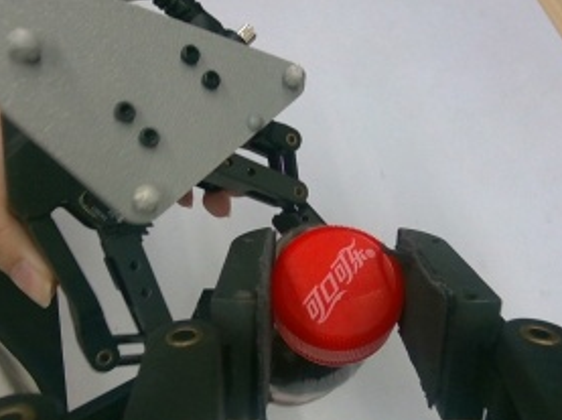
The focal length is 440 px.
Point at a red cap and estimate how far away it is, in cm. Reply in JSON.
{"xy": [335, 274], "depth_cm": 9.1}
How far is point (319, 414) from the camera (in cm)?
29.5
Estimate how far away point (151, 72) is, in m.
0.098
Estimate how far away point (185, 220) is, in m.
0.342
